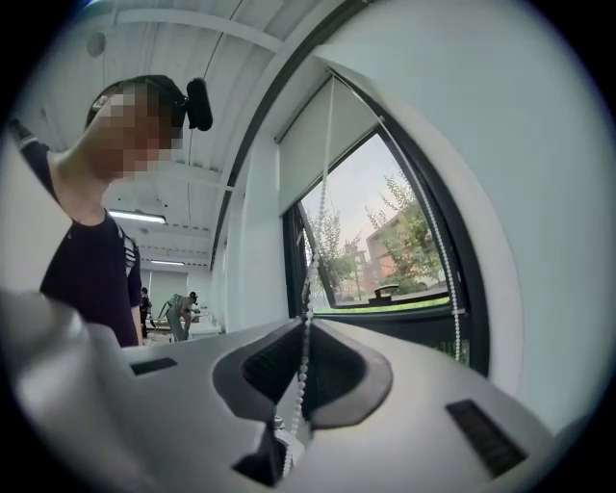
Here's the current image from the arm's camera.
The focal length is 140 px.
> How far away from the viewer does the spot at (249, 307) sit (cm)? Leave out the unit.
62
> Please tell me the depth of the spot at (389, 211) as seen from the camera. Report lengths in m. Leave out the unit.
0.56
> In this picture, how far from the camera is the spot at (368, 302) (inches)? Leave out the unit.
26
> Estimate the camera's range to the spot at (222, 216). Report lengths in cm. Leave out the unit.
242
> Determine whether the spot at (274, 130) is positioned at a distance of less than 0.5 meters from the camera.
No.
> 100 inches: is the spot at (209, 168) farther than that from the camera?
No.
